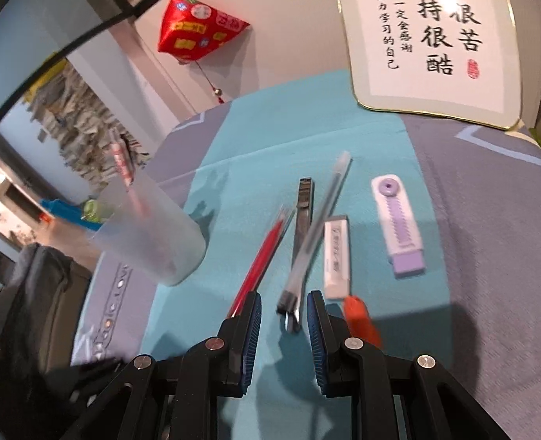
Prompt: Find out if point column 200, row 174 is farther than 49 centimetres from the camera
(A) Yes (B) No
Response: (B) No

Prompt: Find out if point column 300, row 189 is farther than 38 centimetres from the camera
(A) Yes (B) No
Response: (B) No

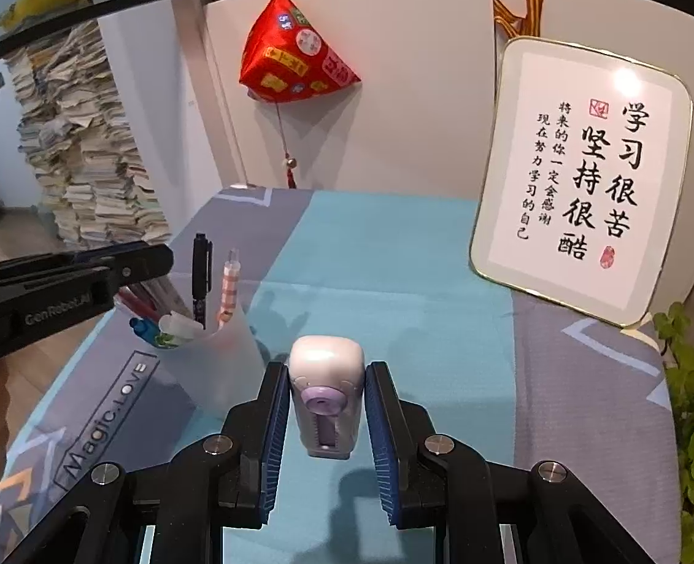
Prompt: Find out if point column 64, row 202 is farther than 51 centimetres from the camera
(A) Yes (B) No
Response: (A) Yes

Prompt: Find out if point column 47, row 229 is farther than 80 centimetres from the camera
(A) Yes (B) No
Response: (A) Yes

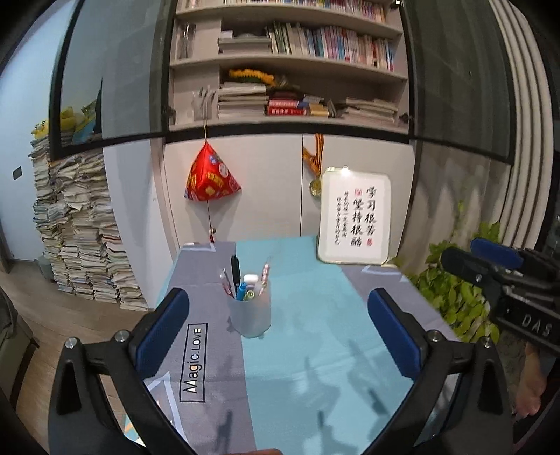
Prompt: Find out if point column 217, row 74 is farther than 100 centimetres from the camera
(A) Yes (B) No
Response: (B) No

Prompt: Find out if point column 275, row 243 is farther than 30 centimetres from the camera
(A) Yes (B) No
Response: (A) Yes

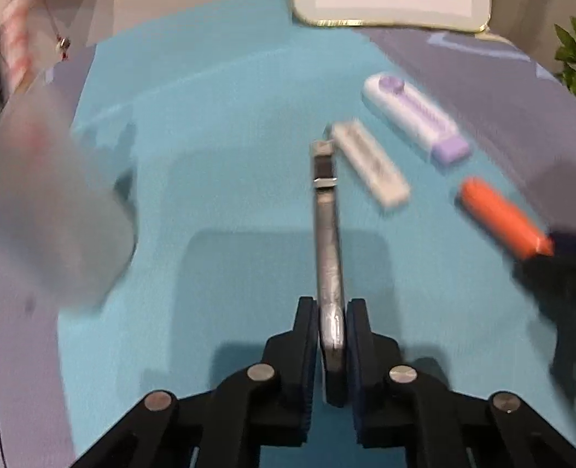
Prompt: Find out if point column 379, row 364 is farther than 18 centimetres from the camera
(A) No (B) Yes
Response: (A) No

Prompt: Find out if point column 61, row 192 is farther than 5 centimetres from the camera
(A) No (B) Yes
Response: (B) Yes

